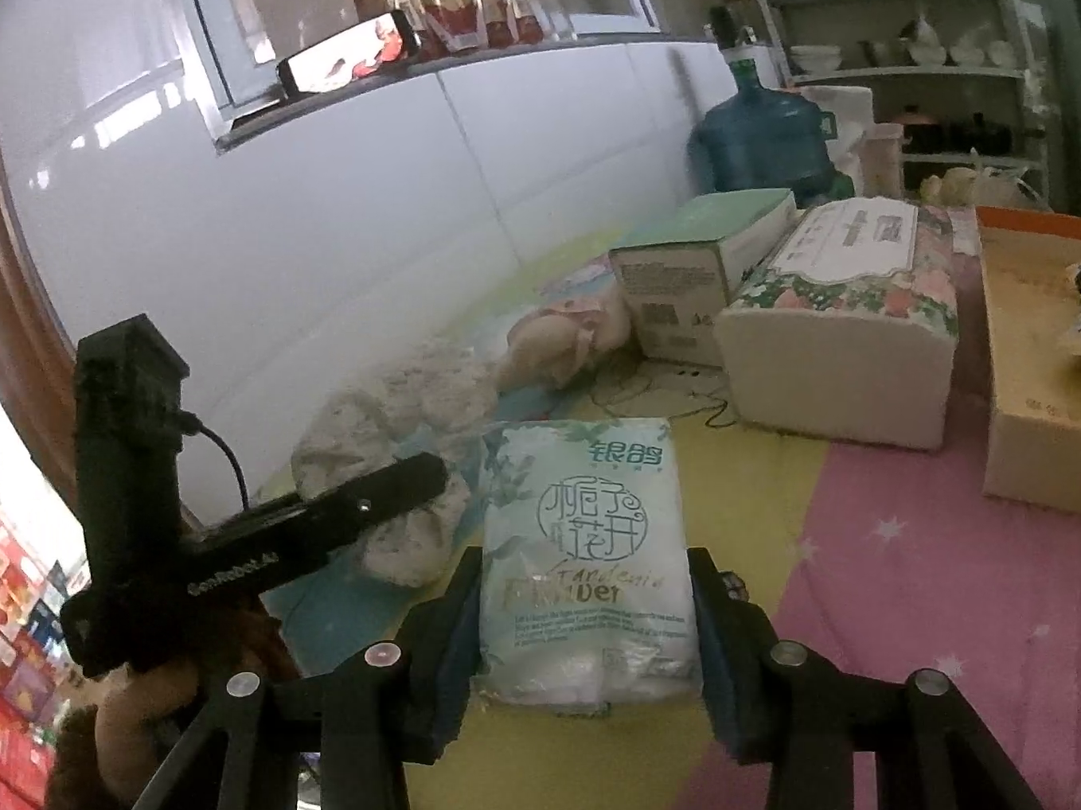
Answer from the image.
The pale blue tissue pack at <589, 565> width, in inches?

about 1.7in

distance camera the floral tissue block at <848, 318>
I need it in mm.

about 133mm

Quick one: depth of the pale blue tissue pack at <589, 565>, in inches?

about 3.9in

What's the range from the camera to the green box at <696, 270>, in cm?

about 20.1cm

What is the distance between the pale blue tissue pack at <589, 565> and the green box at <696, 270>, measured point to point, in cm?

about 14.7cm

